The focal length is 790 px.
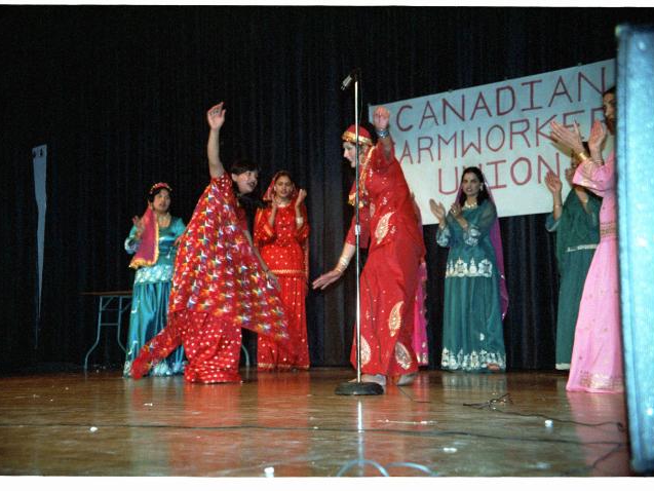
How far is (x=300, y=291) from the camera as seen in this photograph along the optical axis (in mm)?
6643

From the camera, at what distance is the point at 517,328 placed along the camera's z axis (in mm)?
5975

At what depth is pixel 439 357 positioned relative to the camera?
6350 mm

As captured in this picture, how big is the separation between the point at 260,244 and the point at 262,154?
105 cm

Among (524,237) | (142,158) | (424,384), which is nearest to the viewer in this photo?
(424,384)

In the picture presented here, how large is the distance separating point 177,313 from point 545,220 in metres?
2.80

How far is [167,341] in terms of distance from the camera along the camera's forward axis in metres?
4.93

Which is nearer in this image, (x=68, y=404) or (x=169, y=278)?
(x=68, y=404)

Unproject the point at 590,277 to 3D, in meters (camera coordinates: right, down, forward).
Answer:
(1.24, 0.15, 3.72)

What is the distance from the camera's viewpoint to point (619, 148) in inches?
59.9

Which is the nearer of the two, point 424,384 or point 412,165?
point 424,384

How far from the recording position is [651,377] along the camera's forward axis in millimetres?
1503

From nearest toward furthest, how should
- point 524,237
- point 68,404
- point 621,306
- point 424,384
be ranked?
point 621,306, point 68,404, point 424,384, point 524,237

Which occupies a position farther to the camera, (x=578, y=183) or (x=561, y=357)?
(x=561, y=357)

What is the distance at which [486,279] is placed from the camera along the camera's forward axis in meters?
5.81

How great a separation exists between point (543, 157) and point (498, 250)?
2.46 ft

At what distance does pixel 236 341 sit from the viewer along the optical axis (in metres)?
4.69

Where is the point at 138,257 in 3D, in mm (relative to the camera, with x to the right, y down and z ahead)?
(-1466, 92, 6111)

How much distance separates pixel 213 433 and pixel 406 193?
2050mm

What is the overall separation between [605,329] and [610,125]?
96 centimetres

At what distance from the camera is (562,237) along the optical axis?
5.23 m

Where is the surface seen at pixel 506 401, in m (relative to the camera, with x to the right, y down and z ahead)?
(0.72, 0.62, 3.17)

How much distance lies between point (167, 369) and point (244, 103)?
2819mm
